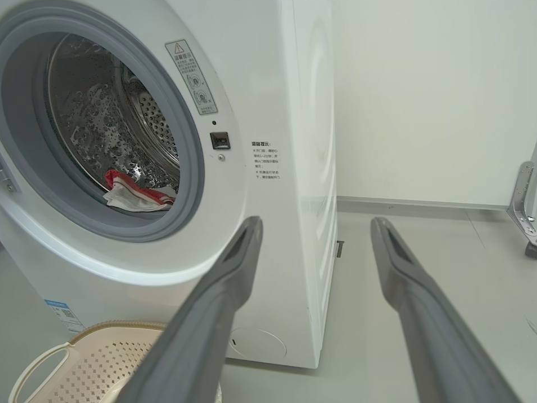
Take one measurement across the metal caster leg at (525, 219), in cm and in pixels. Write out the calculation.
True size ≈ 25.0 cm
Edges: (518, 175), (532, 257)
Apparent size = √((532 - 518)² + (257 - 175)²) = 83 px
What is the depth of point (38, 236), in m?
0.460
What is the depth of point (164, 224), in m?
0.409
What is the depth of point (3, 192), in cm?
42.8
